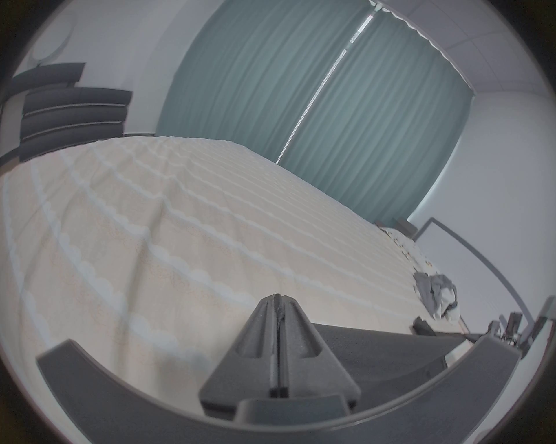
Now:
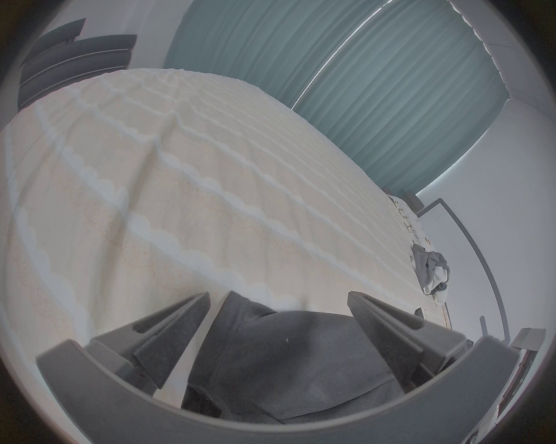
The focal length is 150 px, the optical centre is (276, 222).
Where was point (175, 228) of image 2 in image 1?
[172, 327]
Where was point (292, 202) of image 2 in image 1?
[280, 277]
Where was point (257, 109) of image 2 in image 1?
[243, 173]
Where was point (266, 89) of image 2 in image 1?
[252, 145]
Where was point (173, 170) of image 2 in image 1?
[164, 265]
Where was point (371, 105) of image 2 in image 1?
[349, 145]
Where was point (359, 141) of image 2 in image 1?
[344, 182]
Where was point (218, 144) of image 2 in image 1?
[205, 227]
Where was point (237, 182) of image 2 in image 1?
[225, 268]
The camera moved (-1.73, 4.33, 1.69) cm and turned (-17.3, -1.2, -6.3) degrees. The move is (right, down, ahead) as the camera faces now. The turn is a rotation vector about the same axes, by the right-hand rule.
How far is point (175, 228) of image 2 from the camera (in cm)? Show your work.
Same point in image 1: (172, 327)
Lens distortion: too large to triangulate
Depth by eye ≈ 10.4 cm
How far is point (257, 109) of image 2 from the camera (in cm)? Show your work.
Same point in image 1: (243, 173)
Lens distortion: too large to triangulate
Depth by eye ≈ 42.1 cm
